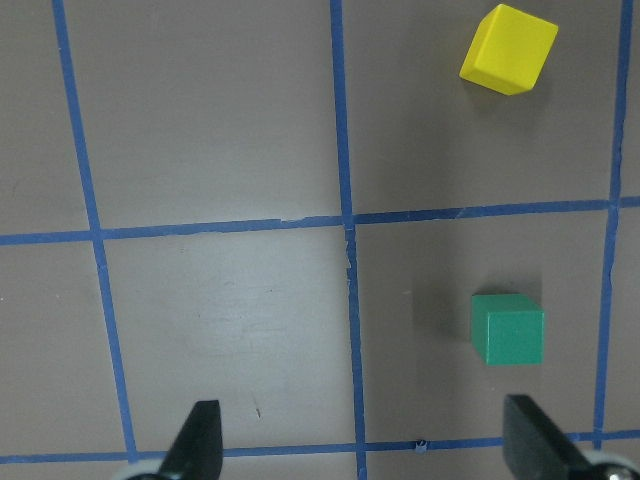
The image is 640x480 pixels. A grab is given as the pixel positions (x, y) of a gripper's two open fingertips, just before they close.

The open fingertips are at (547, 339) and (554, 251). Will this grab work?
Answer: No

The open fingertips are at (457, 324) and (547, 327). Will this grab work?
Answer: Yes

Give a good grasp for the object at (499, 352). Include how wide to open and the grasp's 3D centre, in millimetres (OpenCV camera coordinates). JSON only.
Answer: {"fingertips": [[502, 281], [502, 367]], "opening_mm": 83, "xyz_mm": [164, 76, 423]}

